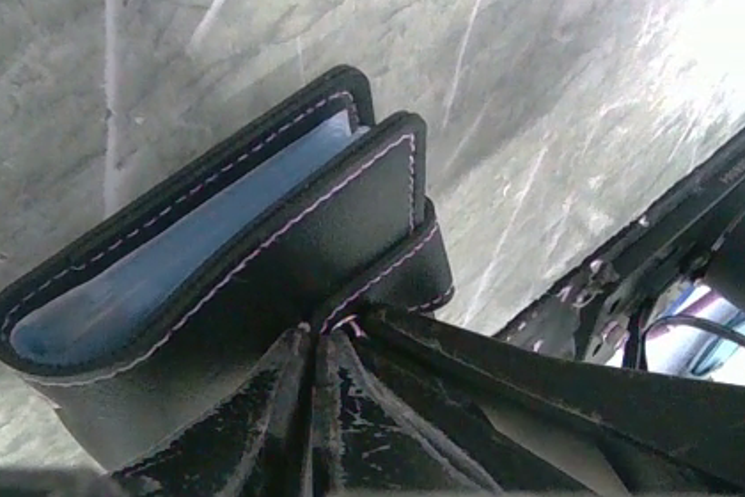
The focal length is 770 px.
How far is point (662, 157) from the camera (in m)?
0.275
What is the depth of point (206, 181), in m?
0.123
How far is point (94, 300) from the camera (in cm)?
11.9
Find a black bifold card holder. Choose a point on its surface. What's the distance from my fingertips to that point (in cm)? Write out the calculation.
Where the fingertips would meet: pixel (312, 336), depth ≈ 14.9 cm
Black bifold card holder: pixel (286, 233), depth ≈ 12.0 cm
Ahead = object depth - fingertip depth = 12.0 - 14.9 = -2.9 cm
Right of the fingertips ≈ -0.3 cm
Down from the fingertips ≈ -1.9 cm
Total distance = √(ahead² + right² + down²) = √((-2.9)² + (-0.3)² + (-1.9)²) = 3.5 cm
